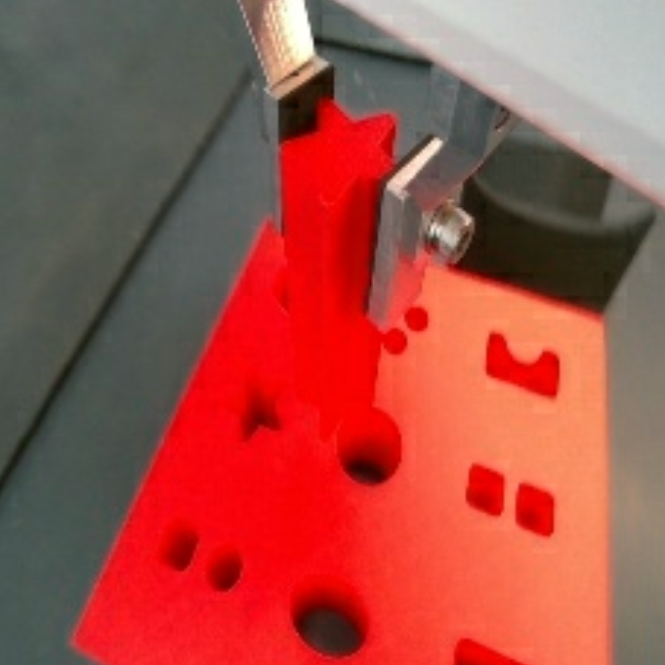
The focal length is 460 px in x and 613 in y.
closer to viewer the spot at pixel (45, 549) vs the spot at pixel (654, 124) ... The spot at pixel (654, 124)
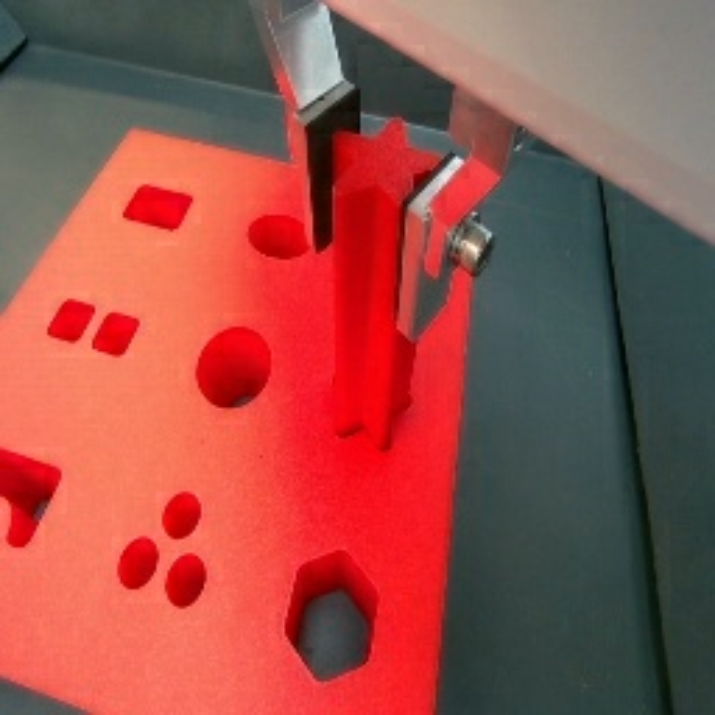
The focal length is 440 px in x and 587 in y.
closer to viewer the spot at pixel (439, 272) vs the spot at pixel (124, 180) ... The spot at pixel (439, 272)
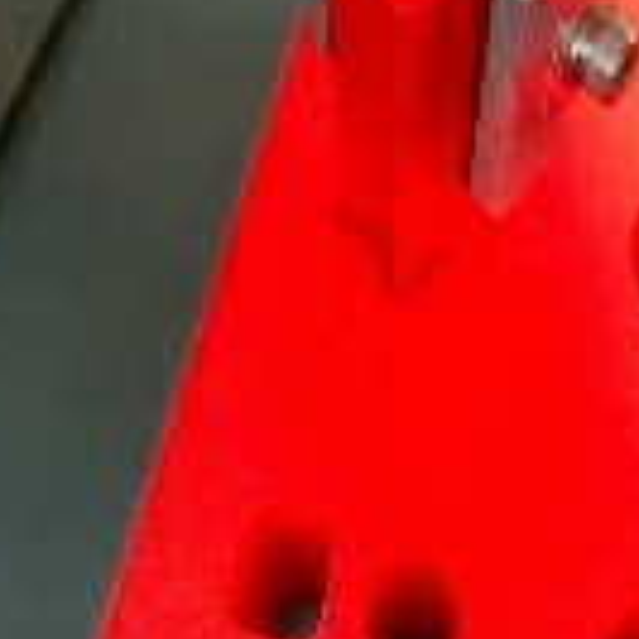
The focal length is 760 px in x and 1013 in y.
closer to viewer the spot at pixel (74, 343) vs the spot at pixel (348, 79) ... The spot at pixel (348, 79)
